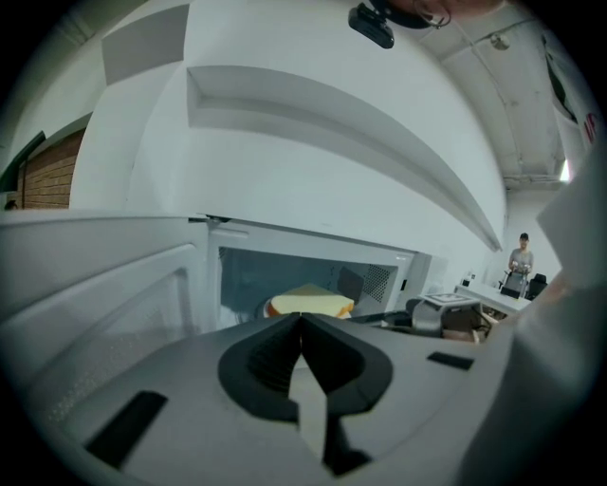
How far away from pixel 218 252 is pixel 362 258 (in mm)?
186

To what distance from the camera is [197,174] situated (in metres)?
0.401

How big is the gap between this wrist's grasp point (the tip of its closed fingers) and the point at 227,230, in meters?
0.117

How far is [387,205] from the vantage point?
0.599 meters

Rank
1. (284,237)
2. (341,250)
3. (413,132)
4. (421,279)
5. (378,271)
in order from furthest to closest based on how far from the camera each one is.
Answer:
(413,132)
(378,271)
(421,279)
(341,250)
(284,237)

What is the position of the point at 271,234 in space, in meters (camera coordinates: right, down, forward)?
(-0.035, -0.009, 0.157)

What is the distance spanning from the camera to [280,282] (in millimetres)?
424

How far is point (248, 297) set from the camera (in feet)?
1.139

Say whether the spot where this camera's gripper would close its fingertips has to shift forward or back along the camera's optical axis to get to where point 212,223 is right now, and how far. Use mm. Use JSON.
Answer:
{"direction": "forward", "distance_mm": 26}

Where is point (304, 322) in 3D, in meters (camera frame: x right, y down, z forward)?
(0.001, 0.058, 0.097)

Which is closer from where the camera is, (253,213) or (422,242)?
(253,213)

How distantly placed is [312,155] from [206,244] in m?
0.507

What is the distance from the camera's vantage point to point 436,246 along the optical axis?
75.5cm

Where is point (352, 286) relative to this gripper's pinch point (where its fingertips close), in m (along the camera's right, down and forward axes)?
(0.115, 0.055, 0.231)

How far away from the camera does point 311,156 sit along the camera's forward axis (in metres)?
0.487

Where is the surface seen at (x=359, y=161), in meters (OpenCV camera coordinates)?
(0.239, -0.343, 0.535)

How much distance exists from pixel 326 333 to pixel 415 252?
0.250m

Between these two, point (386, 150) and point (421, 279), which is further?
point (386, 150)

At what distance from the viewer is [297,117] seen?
1.471 feet

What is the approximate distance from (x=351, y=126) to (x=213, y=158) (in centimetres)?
56.1

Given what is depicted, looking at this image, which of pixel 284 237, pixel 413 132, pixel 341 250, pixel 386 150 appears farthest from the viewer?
pixel 386 150

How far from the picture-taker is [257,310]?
313 mm

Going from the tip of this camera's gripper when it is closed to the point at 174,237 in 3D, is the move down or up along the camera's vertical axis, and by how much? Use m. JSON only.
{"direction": "up", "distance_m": 0.057}

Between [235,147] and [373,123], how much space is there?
532 millimetres

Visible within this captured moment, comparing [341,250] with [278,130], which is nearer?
[341,250]

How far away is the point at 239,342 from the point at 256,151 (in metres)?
0.547

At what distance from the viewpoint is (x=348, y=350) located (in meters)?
0.060
